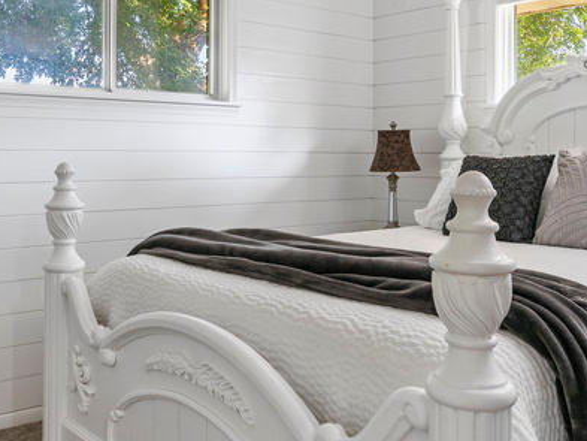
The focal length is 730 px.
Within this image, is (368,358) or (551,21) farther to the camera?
(551,21)

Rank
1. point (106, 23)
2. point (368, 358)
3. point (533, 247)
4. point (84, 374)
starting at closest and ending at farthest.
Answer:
point (368, 358)
point (84, 374)
point (533, 247)
point (106, 23)

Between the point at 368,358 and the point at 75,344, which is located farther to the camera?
the point at 75,344

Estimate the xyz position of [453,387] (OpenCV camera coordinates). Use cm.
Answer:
(24, 25, 118)

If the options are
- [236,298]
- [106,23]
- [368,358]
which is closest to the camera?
[368,358]

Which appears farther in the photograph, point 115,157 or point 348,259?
point 115,157

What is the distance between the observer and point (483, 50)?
12.9ft

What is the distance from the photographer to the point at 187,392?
191 cm

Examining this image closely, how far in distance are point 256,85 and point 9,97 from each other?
1379 mm

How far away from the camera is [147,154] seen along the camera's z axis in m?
3.49

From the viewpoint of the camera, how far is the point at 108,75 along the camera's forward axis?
3398 mm

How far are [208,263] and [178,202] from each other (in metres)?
1.50

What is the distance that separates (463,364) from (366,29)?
3.60 meters

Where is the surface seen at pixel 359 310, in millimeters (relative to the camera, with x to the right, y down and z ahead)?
(143, 194, 1673)

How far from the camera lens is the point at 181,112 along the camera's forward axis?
3.59 metres

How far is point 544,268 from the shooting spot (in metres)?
2.36

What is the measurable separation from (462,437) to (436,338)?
295mm

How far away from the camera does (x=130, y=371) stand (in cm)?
213

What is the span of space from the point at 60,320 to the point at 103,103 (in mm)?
1242

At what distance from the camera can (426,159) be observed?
4.28 m

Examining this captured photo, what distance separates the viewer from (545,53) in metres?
3.82

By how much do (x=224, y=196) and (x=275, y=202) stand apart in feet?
1.19

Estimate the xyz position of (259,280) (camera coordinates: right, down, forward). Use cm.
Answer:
(-10, 16, 201)
